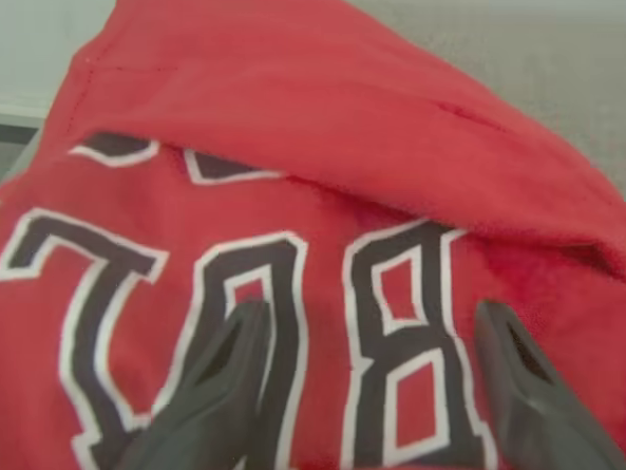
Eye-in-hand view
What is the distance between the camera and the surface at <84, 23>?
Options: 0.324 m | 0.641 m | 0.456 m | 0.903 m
0.456 m
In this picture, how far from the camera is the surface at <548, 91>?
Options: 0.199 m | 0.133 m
0.199 m
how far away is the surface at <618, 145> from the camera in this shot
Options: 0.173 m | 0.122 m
0.173 m
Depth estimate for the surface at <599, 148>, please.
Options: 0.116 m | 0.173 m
0.173 m
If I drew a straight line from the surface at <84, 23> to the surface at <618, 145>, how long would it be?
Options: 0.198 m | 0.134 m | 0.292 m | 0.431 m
0.431 m
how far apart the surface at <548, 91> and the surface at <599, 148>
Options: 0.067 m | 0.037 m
0.037 m
